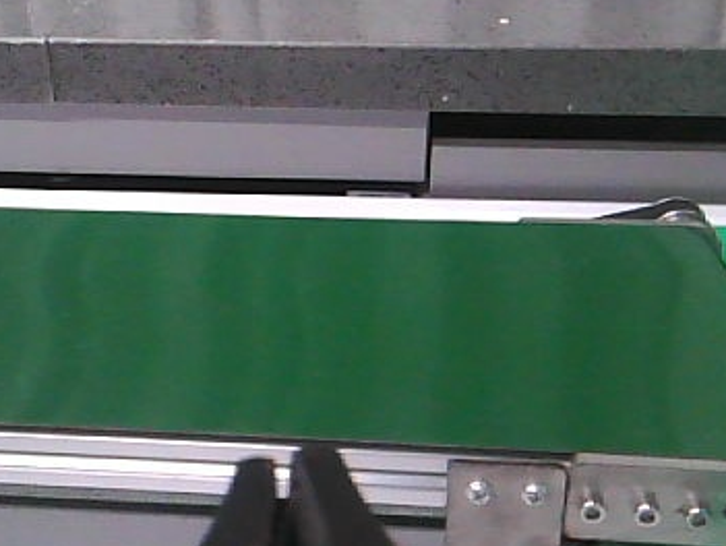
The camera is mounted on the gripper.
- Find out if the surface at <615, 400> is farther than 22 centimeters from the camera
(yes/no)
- Yes
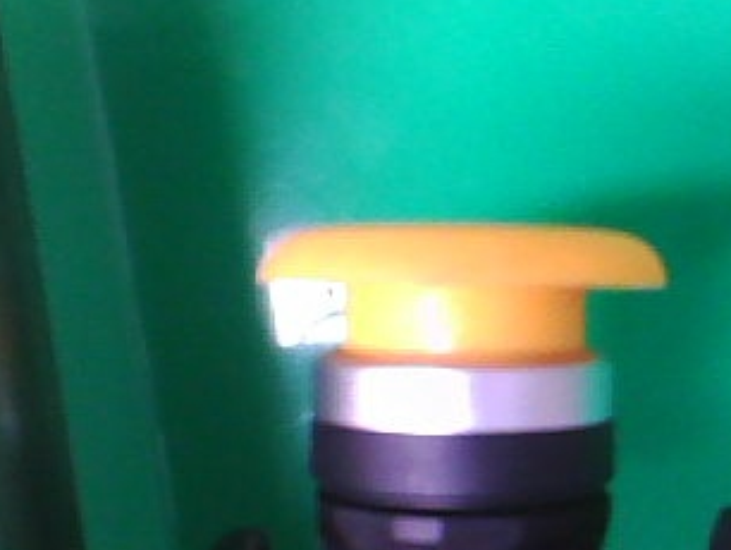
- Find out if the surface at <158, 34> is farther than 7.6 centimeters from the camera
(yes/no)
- Yes
